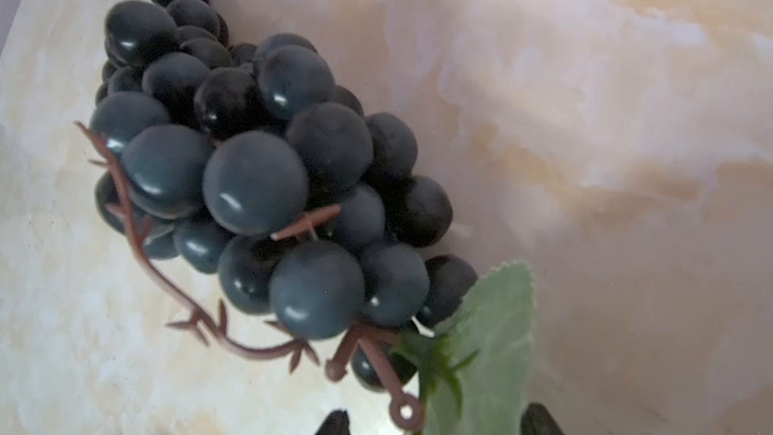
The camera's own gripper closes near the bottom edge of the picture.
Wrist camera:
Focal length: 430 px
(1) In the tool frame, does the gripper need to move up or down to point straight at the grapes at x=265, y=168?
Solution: Up.
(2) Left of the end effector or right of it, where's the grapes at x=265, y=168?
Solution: Left.
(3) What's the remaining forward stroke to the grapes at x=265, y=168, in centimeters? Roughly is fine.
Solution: 1 centimeter.
